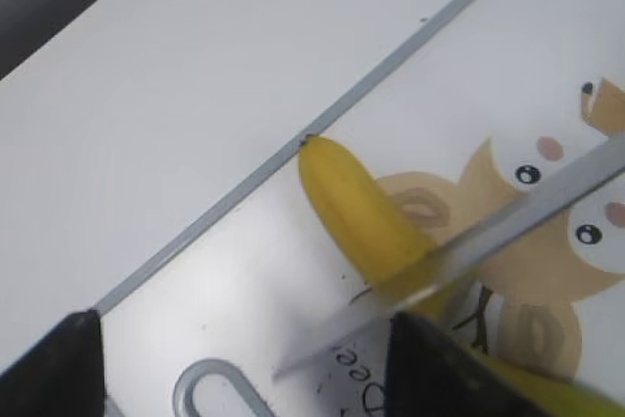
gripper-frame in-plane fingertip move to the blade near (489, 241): 4.6 in right, then 2.1 in down
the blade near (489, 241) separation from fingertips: 8.4 in
